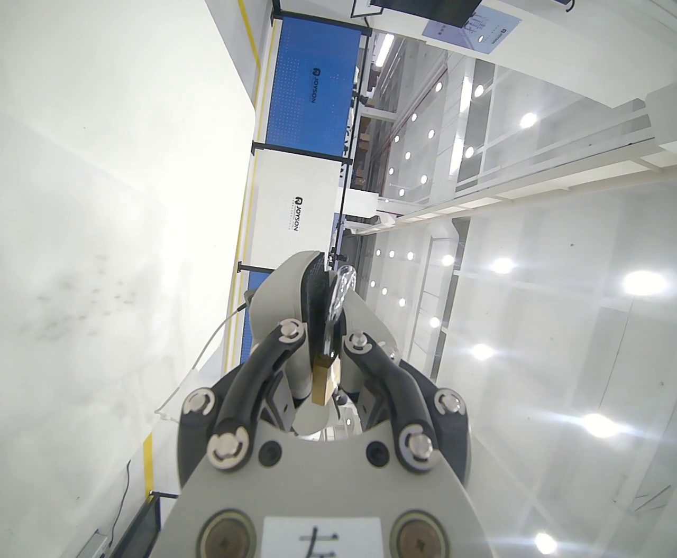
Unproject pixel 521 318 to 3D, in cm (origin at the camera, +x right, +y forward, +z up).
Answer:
(585.2, 746.3, -119.5)

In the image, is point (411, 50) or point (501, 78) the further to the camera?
point (411, 50)

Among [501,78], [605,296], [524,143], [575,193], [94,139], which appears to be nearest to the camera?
[94,139]

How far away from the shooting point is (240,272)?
3.283m

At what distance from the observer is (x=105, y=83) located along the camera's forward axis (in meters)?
0.180

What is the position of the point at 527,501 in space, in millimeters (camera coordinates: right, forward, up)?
(5322, 6159, -5959)

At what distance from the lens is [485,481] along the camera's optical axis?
7.480 m

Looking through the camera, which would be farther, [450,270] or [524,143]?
[450,270]

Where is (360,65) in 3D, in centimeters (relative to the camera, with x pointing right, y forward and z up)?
(35.5, 269.6, 237.2)

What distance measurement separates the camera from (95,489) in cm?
25.1

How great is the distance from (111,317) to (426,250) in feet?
39.062

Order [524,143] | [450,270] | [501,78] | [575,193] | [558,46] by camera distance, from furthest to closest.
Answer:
[450,270] > [501,78] > [524,143] > [575,193] > [558,46]

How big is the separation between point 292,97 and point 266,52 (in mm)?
535

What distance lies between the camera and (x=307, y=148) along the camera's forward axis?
2.880 metres

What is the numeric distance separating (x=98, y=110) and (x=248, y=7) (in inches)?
110.77

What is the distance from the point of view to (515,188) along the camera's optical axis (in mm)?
6527

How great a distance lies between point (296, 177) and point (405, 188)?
33.731ft

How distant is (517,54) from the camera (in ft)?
8.511

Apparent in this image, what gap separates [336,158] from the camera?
9.545 ft

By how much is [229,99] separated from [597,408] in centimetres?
852.5

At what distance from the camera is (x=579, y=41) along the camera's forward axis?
206.4 cm

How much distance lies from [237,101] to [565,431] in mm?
9048

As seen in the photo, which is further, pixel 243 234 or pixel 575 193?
pixel 575 193
